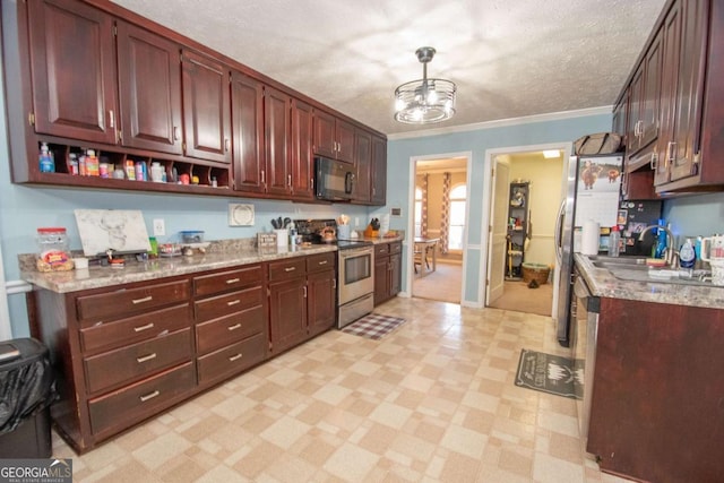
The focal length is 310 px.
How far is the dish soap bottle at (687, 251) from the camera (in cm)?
188.9
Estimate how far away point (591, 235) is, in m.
2.71
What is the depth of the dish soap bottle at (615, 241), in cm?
268.0
